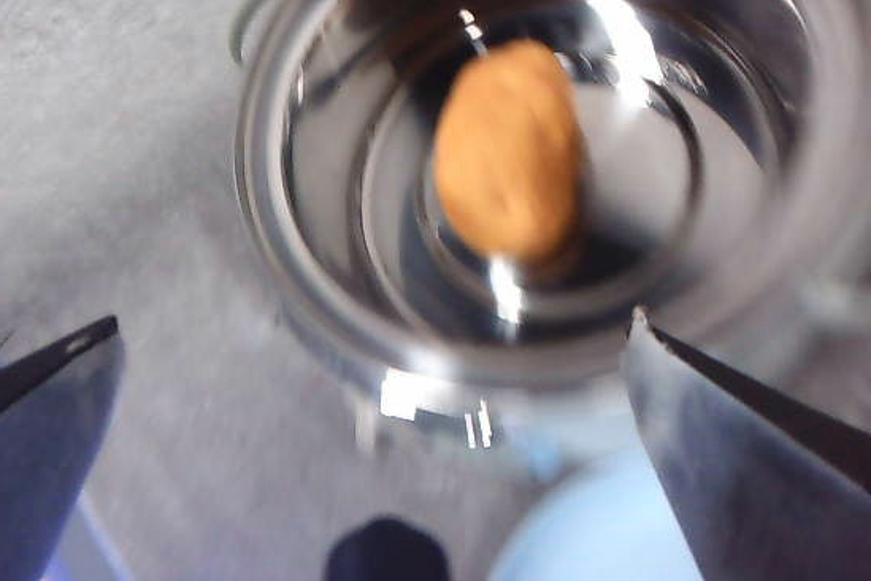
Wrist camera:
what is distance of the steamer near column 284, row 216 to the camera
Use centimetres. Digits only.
29.3
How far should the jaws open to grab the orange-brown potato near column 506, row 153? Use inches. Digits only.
2.3
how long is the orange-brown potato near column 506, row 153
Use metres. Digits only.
0.092
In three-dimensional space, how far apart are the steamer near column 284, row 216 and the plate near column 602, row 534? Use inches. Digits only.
7.5
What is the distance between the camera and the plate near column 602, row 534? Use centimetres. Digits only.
30.5
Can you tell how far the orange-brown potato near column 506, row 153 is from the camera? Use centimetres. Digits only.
28.4
